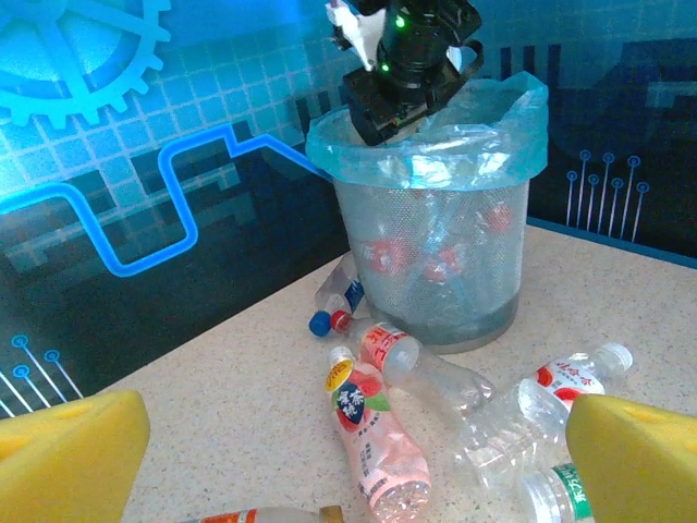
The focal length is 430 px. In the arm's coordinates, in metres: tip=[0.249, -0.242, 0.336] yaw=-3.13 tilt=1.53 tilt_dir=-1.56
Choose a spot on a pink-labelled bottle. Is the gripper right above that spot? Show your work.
Pink-labelled bottle: at (388, 462)
Going straight down, the gripper lands: below the picture
Offset right in the picture ~ -0.012 m
Offset up in the picture ~ 0.168 m
Picture right, in the arm's axes = (cos(yaw), sin(yaw)) = (cos(-3.13), sin(-3.13)) = (-1.000, -0.012)
Picture up, in the arm's axes = (-sin(yaw), cos(yaw)) = (0.012, -1.000)
Move = offset right * picture right + offset up * picture up = -0.012 * (-1.000, -0.012) + 0.168 * (0.012, -1.000) = (0.014, -0.168) m
Goal = tip + move = (0.249, -0.242) + (0.014, -0.168) = (0.263, -0.410) m
Distance to move = sqrt(0.014**2 + (-0.168)**2) = 0.169 m
Lined up (within 0.02 m)? 0.169 >= 0.02, so no
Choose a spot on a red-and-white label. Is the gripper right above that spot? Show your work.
Red-and-white label: at (381, 338)
Going straight down, the gripper lands: below the picture
Offset right in the picture ~ -0.008 m
Offset up in the picture ~ 0.332 m
Picture right, in the arm's axes = (cos(yaw), sin(yaw)) = (cos(-3.13), sin(-3.13)) = (-1.000, -0.012)
Picture up, in the arm's axes = (-sin(yaw), cos(yaw)) = (0.012, -1.000)
Move = offset right * picture right + offset up * picture up = -0.008 * (-1.000, -0.012) + 0.332 * (0.012, -1.000) = (0.012, -0.332) m
Goal = tip + move = (0.249, -0.242) + (0.012, -0.332) = (0.261, -0.574) m
Distance to move = sqrt(0.012**2 + (-0.332)**2) = 0.332 m
Lined up (within 0.02 m)? 0.332 >= 0.02, so no
